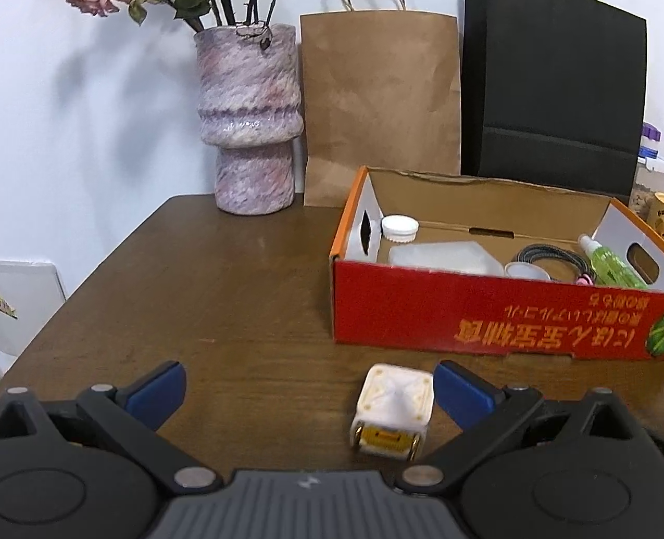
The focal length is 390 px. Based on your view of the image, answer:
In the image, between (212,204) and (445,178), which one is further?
(212,204)

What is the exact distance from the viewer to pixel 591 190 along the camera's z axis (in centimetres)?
44.0

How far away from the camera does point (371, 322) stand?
0.268 m

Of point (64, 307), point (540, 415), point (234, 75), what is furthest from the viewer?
point (234, 75)

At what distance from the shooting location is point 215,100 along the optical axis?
1.332 feet

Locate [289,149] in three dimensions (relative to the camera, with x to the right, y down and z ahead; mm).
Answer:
(-55, -159, 497)

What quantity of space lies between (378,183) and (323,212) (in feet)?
0.293

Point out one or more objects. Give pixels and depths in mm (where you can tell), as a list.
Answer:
- brown table (229, 296): 338 mm
- pink marbled vase (250, 128): 420 mm
- white-capped plastic bottle (437, 254): 320 mm
- red cardboard box (511, 321): 247 mm
- green bottle (614, 264): 331 mm
- coiled black cable (552, 256)

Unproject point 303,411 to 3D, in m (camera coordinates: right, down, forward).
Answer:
(-0.017, 0.088, 0.229)

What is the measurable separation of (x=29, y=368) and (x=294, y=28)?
460mm

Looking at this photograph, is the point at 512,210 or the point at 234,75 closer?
the point at 234,75

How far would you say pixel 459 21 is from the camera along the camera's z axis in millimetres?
444

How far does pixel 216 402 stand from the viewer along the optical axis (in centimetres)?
23.2

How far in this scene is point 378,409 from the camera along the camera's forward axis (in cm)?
19.1

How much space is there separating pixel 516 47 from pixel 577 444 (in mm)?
460

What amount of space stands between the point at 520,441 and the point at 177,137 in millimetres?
611

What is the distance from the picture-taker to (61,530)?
0.037 metres

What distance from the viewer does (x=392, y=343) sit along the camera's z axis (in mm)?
275
